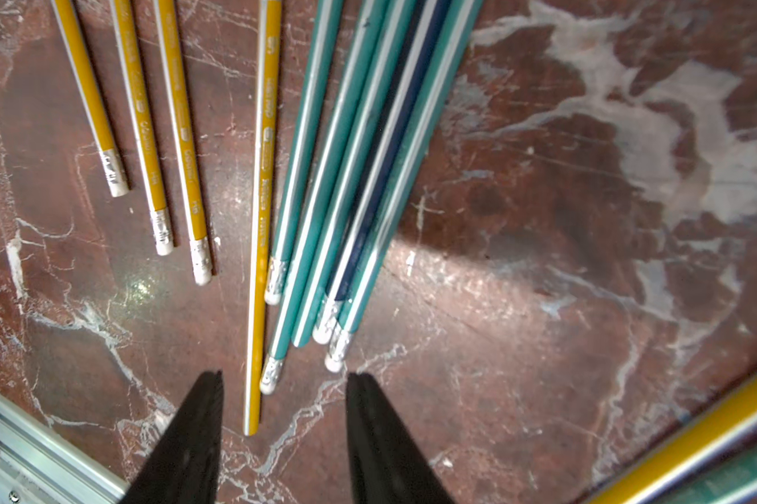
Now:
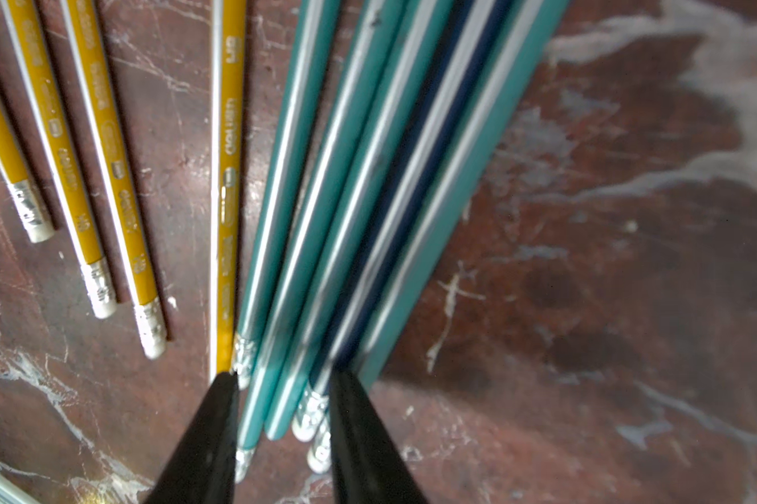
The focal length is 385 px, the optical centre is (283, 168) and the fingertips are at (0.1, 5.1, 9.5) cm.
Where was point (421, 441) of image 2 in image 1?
[405, 337]
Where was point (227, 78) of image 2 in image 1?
[268, 64]
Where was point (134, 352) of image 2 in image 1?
[184, 289]
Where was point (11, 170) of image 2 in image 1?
[102, 141]
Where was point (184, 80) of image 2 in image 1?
[236, 69]
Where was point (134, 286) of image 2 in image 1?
[191, 225]
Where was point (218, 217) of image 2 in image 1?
[259, 166]
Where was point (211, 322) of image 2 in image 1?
[250, 252]
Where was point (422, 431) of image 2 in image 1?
[406, 328]
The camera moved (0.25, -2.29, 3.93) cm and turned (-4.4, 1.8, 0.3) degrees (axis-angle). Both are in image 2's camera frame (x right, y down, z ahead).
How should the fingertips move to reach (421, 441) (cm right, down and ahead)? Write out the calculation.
Match in image 1: (405, 337)
Lens distortion: small
Without the rotation = (405, 337) rotated by (4.4, -1.8, -0.3) degrees = (389, 301)
Shift in y = 301 - 441 = -140 px
Pixels from centre = 301 - 168 = 133 px
Depth = (focal length * move down - pixels from centre * move ahead) / shift = (385 * (-2.29) - 133 * 3.93) / (-140) = (-881.65 - 522.69) / (-140) = -1404.34 / (-140) = 10.0 cm
Right of the camera ~ 3.6 cm
Down from the camera ~ 6.6 cm
From the fingertips = (right, down, depth) - fingertips = (3.6, 6.6, 10.0) - (0.1, 5.1, 9.5) = (3.5, 1.5, 0.5) cm
Would closing now pinch that exact spot? maybe
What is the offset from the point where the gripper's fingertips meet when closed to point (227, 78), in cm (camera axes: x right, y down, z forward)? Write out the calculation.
Match in image 1: (268, 64)
Lens distortion: small, but non-square pixels can throw off triangulation
Depth ~ 8.1 cm
Right of the camera = (x - centre x) * depth / focal length = (227 - 283) * 8.1 / 385 = -1.2 cm
Down from the camera = (y - centre y) * depth / focal length = (78 - 168) * 8.1 / 385 = -1.9 cm
From the fingertips = (right, down, depth) - fingertips = (-1.2, -1.9, 8.1) - (0.1, 5.1, 9.5) = (-1.3, -7.0, -1.4) cm
Would closing now pinch that exact spot? no
